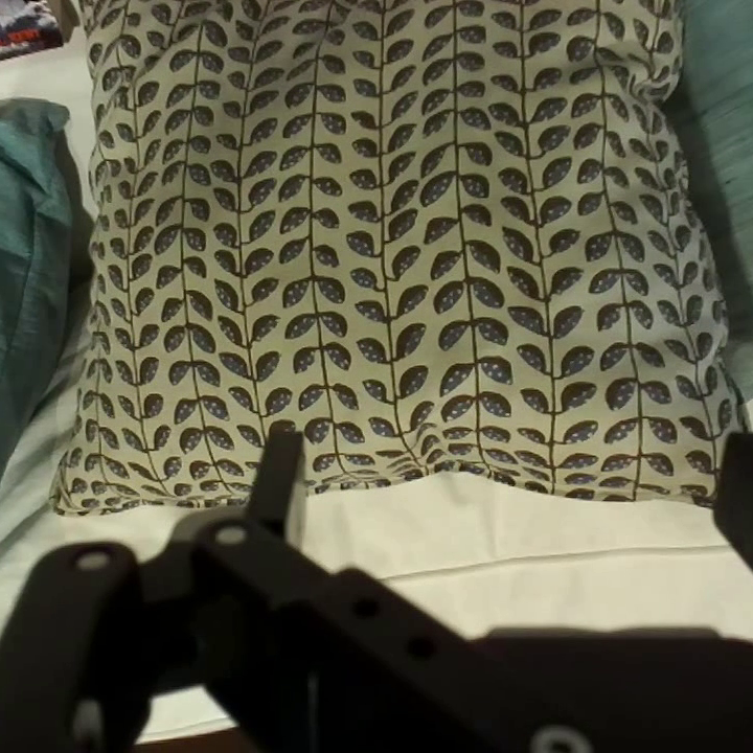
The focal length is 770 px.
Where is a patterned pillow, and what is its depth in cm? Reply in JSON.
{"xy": [402, 257], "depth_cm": 42.0}
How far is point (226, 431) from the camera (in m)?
0.466
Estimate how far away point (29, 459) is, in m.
0.644
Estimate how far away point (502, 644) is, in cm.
9.6
